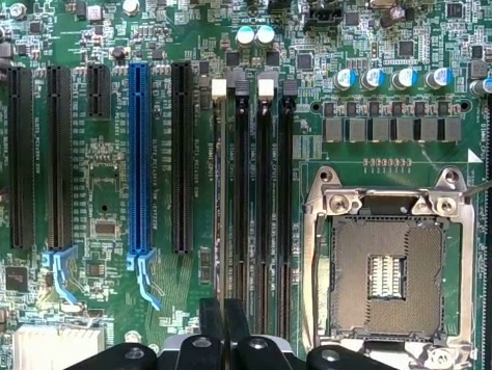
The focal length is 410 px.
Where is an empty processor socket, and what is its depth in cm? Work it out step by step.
Position in the image: (386, 270)
Endpoints: (385, 339), (388, 217)
Size in the image = √((388 - 385)² + (339 - 217)²) = 122 px
Actual size ≈ 5.8 cm
Distance = focal length × actual size / size in the image = 410 × 5.8 / 122 = 19.5 cm
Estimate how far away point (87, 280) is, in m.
0.208
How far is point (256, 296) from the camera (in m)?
0.196
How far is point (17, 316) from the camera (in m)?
0.212
